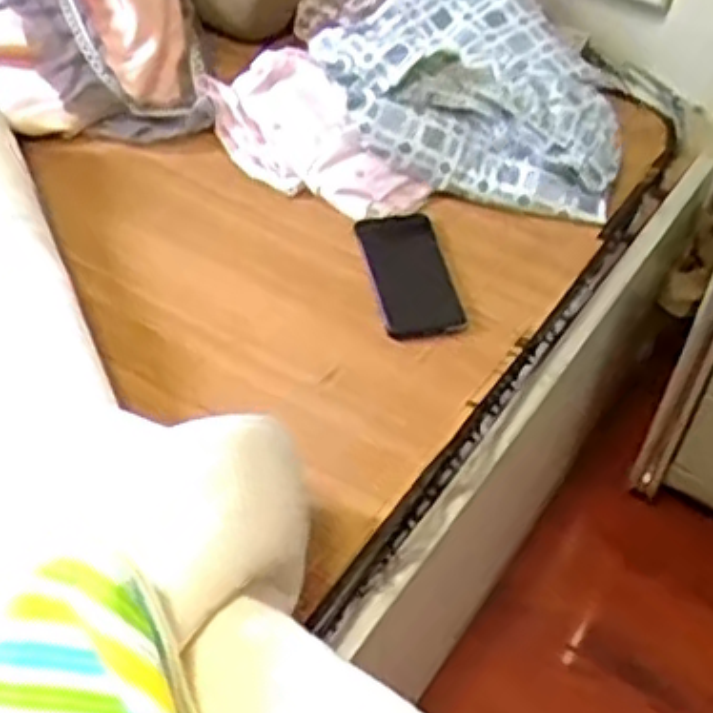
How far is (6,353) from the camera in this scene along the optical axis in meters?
0.823

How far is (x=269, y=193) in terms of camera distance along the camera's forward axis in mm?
1067

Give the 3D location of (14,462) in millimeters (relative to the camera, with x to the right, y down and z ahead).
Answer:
(-252, 78, 790)

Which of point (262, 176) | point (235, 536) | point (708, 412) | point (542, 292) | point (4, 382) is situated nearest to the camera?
point (235, 536)

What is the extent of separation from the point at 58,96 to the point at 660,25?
636 mm

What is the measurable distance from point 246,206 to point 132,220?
11.1 centimetres

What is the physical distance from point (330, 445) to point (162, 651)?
0.358 meters

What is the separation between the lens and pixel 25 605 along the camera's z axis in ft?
1.850

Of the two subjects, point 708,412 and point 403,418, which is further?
point 708,412

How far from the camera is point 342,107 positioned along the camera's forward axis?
1.082 m

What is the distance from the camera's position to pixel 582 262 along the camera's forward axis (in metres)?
1.023

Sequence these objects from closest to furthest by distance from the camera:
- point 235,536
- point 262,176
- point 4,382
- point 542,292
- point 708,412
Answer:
1. point 235,536
2. point 4,382
3. point 542,292
4. point 262,176
5. point 708,412

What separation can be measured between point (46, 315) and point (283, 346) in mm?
210

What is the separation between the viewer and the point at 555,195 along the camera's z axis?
3.503 feet

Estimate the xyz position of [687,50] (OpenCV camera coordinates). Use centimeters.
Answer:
(35.3, -32.6, 117.5)

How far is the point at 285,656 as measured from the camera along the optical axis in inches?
22.40

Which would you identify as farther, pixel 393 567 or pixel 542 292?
pixel 542 292

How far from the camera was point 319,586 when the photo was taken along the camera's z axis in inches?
31.29

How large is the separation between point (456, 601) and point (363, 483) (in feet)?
1.351

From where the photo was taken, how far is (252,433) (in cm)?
66.0

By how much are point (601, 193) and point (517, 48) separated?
0.662 feet

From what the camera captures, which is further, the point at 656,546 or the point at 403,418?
the point at 656,546

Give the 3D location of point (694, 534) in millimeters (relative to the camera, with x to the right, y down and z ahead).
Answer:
(420, 221, 1327)
